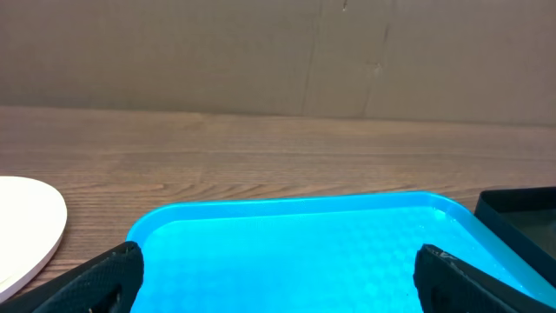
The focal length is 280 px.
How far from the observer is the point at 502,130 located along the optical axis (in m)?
0.671

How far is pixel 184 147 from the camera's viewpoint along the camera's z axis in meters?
0.466

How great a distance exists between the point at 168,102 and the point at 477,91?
69.7 centimetres

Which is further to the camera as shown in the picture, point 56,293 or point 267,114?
point 267,114

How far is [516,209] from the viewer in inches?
15.22

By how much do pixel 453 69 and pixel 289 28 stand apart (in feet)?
1.234

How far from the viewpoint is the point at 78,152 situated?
0.423 meters

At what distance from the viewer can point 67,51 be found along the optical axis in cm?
50.7

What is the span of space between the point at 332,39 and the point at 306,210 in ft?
1.178

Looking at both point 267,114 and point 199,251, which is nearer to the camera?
point 199,251

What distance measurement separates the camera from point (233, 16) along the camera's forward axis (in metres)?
0.504

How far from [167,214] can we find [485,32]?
69.1 centimetres

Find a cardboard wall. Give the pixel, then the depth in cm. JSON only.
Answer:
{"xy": [278, 52], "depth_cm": 54.7}

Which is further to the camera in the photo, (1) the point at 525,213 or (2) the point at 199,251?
(1) the point at 525,213

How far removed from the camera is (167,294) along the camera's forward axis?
0.245 meters

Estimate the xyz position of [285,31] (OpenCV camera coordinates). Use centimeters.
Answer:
(1.1, -23.5, 52.7)

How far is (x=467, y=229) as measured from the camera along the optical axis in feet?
1.159

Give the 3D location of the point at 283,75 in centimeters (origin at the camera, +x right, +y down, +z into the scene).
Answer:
(0.9, -16.7, 57.4)
